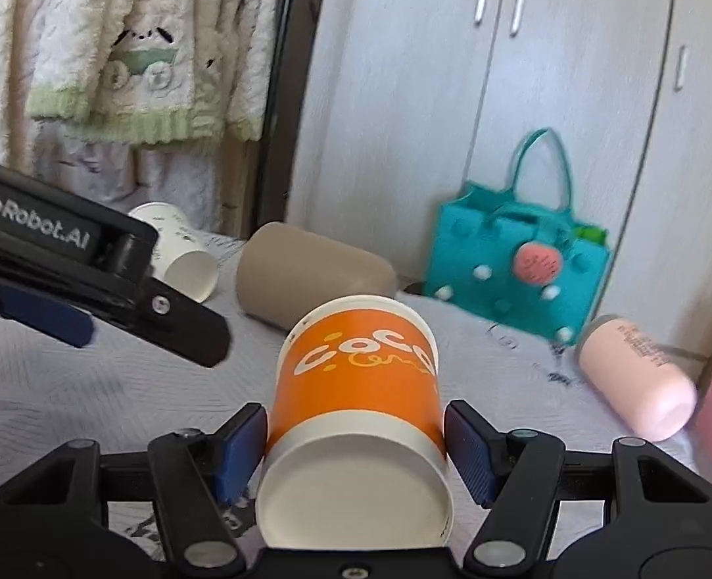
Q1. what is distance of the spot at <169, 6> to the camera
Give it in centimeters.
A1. 63.4

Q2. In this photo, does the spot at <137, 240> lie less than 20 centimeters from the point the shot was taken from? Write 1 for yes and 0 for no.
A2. 1

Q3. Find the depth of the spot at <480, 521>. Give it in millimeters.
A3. 219

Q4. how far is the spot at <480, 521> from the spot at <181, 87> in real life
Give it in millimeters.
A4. 736

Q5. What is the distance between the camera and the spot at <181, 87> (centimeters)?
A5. 70.1

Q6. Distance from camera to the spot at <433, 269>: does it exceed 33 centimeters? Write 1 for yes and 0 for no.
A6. 1

